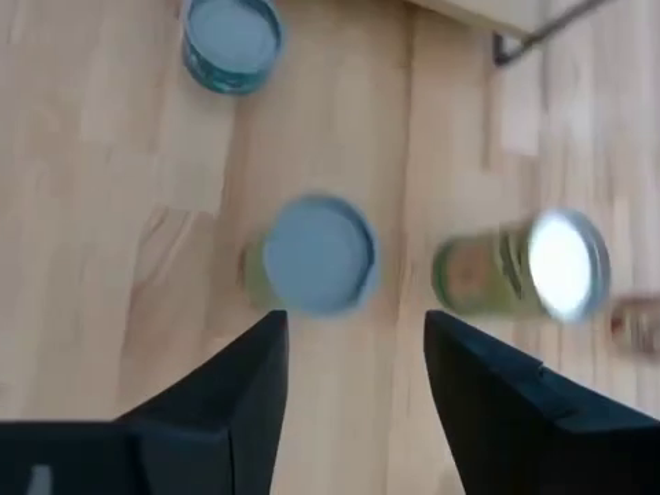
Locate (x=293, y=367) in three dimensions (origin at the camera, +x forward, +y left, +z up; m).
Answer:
(0.300, 0.025, -0.081)

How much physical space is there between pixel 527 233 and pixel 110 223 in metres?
0.25

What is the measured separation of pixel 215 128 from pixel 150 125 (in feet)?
0.14

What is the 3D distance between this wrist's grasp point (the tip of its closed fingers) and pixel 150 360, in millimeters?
203

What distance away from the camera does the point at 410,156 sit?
358mm

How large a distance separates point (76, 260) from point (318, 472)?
205 mm

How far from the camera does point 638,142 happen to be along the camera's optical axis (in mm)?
465

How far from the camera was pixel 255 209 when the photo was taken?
305 millimetres

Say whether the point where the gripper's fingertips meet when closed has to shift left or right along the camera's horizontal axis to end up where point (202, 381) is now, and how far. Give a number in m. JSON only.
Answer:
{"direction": "left", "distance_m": 0.028}

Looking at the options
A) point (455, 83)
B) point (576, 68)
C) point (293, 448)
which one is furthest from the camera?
point (576, 68)

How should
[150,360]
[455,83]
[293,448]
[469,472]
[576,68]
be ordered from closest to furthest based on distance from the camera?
[469,472] < [150,360] < [293,448] < [455,83] < [576,68]

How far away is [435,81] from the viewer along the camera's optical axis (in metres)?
0.38

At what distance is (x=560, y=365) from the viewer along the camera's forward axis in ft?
1.27

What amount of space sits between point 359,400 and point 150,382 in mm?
140

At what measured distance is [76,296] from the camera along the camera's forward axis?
25.8cm

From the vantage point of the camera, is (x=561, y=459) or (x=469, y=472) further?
(x=469, y=472)

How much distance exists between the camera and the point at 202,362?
0.915 feet

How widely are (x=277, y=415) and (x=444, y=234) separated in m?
0.29

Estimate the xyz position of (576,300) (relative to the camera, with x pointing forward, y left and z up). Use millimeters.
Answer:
(271, -149, -32)

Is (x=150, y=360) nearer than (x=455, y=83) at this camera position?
Yes

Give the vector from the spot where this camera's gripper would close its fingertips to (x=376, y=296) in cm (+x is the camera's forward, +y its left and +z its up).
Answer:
(22.1, -2.6, -1.7)

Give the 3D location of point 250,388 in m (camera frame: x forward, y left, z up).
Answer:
(0.068, 0.012, -0.022)

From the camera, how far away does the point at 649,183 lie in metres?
0.46

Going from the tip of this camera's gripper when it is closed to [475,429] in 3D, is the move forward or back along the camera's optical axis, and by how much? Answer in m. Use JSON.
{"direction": "back", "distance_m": 0.028}

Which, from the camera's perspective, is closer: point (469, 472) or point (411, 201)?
point (469, 472)

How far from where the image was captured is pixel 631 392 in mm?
413

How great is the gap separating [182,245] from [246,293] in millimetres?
52
